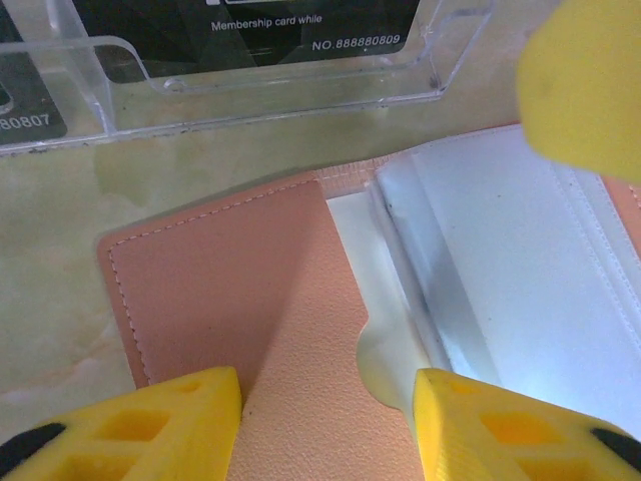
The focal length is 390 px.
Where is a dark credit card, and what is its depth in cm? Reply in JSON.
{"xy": [181, 37], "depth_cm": 9.9}
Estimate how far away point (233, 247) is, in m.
0.10
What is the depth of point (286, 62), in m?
0.12
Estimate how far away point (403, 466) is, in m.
0.10
